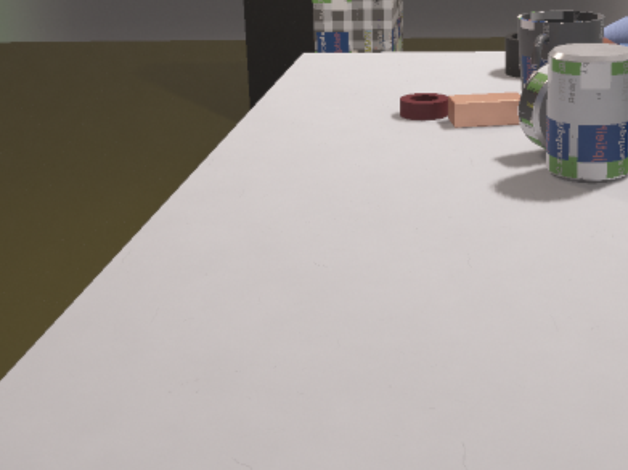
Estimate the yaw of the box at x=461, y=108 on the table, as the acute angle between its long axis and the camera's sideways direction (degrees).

3

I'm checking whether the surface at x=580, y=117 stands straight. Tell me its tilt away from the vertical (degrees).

0

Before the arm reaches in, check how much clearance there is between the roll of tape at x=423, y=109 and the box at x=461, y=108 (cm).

0.8

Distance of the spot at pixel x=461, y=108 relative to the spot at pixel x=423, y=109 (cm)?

5.3

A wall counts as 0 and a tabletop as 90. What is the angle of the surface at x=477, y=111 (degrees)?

1

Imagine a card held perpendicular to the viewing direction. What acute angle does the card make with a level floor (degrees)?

70

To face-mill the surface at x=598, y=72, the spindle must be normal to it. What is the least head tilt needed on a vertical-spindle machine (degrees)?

90

